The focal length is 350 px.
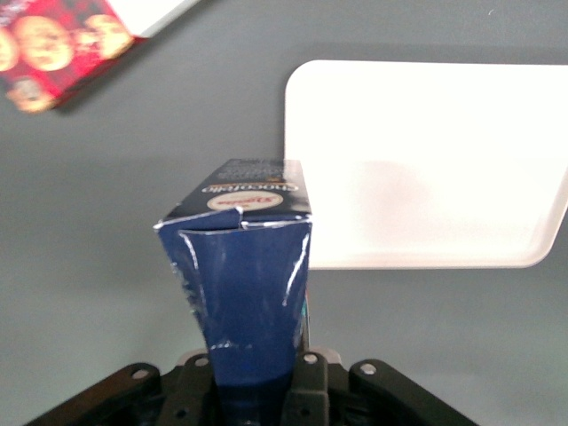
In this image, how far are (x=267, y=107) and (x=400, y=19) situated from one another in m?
0.146

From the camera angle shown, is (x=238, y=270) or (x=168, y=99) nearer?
(x=238, y=270)

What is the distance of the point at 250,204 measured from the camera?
92 millimetres

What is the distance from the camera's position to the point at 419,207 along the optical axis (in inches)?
15.35

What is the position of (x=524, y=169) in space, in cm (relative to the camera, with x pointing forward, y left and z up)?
(37.4, -26.0, 5.3)

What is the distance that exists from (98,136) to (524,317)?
56.9cm

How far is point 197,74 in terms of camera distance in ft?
1.082

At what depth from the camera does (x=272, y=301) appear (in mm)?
88

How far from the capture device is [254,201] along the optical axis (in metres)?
0.097

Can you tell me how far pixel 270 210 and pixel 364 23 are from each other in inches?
11.75

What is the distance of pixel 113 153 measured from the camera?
0.360m

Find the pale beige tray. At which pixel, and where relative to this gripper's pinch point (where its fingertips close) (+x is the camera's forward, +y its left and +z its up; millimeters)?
(426, 160), offset (200, -160, 113)

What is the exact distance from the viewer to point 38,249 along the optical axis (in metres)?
0.406

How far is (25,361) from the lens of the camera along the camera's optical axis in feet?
1.562

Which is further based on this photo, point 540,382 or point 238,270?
point 540,382

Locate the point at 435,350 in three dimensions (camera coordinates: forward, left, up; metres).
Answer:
(0.475, -0.206, -0.184)

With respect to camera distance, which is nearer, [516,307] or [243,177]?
[243,177]

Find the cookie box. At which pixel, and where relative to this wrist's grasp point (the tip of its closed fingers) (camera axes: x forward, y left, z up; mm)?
[253,284], offset (-78, -4, 36)
